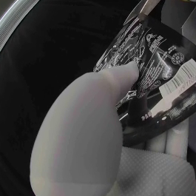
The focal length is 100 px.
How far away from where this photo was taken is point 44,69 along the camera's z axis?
77.0 cm

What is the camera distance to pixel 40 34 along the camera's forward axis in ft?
2.930

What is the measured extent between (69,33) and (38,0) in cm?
92.5

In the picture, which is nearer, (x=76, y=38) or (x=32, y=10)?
(x=76, y=38)

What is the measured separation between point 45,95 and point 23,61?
1.426ft

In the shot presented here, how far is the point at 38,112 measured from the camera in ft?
2.237

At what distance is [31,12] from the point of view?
3.418 feet

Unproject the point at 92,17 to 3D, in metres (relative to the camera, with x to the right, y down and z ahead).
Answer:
(-0.073, -0.658, 0.895)

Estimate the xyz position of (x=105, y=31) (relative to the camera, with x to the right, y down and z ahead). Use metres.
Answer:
(0.060, -0.487, 0.833)

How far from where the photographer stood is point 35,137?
63.9 centimetres

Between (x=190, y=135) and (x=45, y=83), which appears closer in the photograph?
(x=190, y=135)

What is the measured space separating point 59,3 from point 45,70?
0.833 meters

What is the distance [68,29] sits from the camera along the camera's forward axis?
0.873 meters

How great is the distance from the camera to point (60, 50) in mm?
809

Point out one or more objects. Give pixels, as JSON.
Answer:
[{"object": "packet", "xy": [152, 76]}]

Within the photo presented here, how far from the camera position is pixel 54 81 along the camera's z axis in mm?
735

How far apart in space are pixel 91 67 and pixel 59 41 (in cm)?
40.2

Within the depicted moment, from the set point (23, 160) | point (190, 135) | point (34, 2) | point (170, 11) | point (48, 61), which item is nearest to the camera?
point (190, 135)
